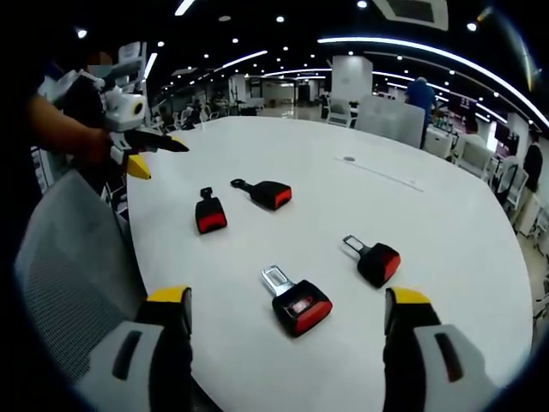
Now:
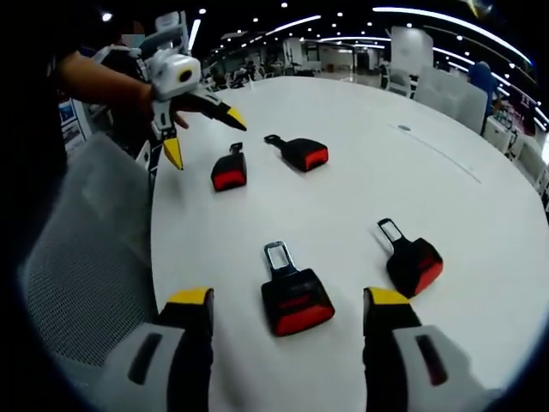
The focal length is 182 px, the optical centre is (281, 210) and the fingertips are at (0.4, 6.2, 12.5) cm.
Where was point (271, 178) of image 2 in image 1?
[246, 218]
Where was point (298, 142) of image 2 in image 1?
[264, 184]
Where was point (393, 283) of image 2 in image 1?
[365, 279]
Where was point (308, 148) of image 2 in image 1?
[275, 190]
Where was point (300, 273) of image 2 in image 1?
[298, 284]
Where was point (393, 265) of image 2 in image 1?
[362, 267]
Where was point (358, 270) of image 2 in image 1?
[337, 276]
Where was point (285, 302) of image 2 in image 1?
[295, 307]
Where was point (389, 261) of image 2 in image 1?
[358, 264]
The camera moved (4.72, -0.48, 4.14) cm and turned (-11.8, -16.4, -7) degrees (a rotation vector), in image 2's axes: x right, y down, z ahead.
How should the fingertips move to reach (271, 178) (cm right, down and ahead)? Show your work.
Same point in image 1: (246, 218)
Lens distortion: small
With the camera's turn undone = (246, 218) rotated by (11.8, 16.4, 7) degrees = (300, 179)
Disparity in x = 300 - 271 = 29 px
Pixels from centre = 300 - 281 = 19 px
Depth = (focal length * move right - pixels from centre * move ahead) / disparity = (182 * 4.72 - 19 * 4.14) / 29 = (859.04 - 78.66) / 29 = 780.38 / 29 = 26.9 cm
Right of the camera = (x - centre x) * depth / focal length = (271 - 281) * 26.9 / 182 = -1.5 cm
Down from the camera = (y - centre y) * depth / focal length = (178 - 210) * 26.9 / 182 = -4.7 cm
From the fingertips = (right, down, depth) - fingertips = (-1.5, -4.7, 26.9) - (0.4, 6.2, 12.5) = (-1.9, -10.9, 14.4) cm
If I closed now, would that point be between the fingertips? no
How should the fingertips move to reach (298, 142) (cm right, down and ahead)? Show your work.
Same point in image 1: (264, 184)
Lens distortion: small
With the camera's turn undone = (264, 184) rotated by (11.8, 16.4, 7) degrees = (323, 144)
Disparity in x = 323 - 298 = 25 px
Pixels from centre = 323 - 281 = 42 px
Depth = (focal length * move right - pixels from centre * move ahead) / disparity = (182 * 4.72 - 42 * 4.14) / 25 = (859.04 - 173.88) / 25 = 685.16 / 25 = 27.4 cm
Right of the camera ≈ 2.8 cm
Down from the camera ≈ -11.0 cm
From the fingertips = (right, down, depth) - fingertips = (2.8, -11.0, 27.4) - (0.4, 6.2, 12.5) = (2.4, -17.2, 14.9) cm
If I closed now, would that point be between the fingertips? no
